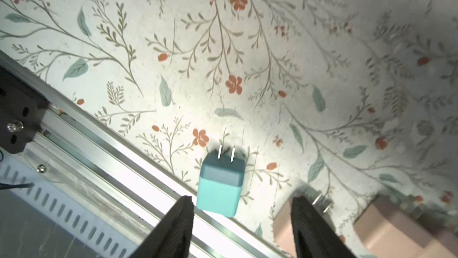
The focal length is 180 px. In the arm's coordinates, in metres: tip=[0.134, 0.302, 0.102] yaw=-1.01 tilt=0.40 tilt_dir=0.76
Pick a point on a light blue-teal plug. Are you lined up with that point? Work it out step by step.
Light blue-teal plug: at (220, 187)
Going straight down, the gripper lands at: (254, 147)
Gap right in the picture: about -0.030 m
Gap up in the picture: about -0.029 m
Picture right, in the arm's axes = (cos(yaw), sin(yaw)) = (cos(-1.01), sin(-1.01)) = (0.532, -0.847)
Picture up, in the arm's axes = (-sin(yaw), cos(yaw)) = (0.847, 0.532)
Move = gap right * picture right + gap up * picture up = -0.030 * (0.532, -0.847) + (-0.029) * (0.847, 0.532) = (-0.041, 0.010) m
New position = tip + move = (0.134, 0.302) + (-0.041, 0.010) = (0.093, 0.312) m
Length of the move = sqrt((-0.041)^2 + 0.010^2) = 0.042 m
Lined up (within 0.02 m)? 0.042 >= 0.02, so no
